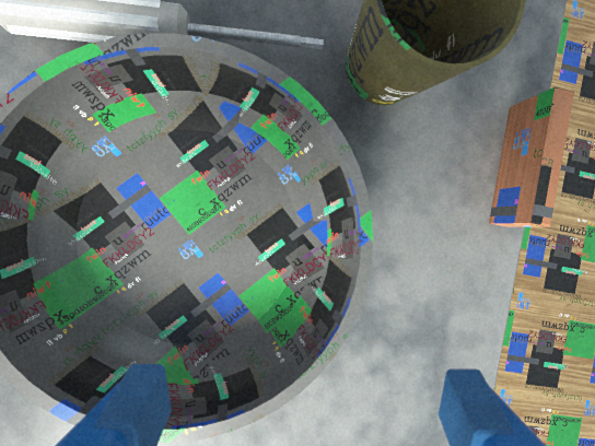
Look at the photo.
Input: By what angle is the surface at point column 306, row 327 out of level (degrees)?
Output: 65°.
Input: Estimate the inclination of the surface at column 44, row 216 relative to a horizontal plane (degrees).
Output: 50°.
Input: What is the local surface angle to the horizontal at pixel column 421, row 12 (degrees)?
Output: 83°.
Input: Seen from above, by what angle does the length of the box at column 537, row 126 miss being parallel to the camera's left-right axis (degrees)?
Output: 80°.
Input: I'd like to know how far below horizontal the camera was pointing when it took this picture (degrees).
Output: 83°.
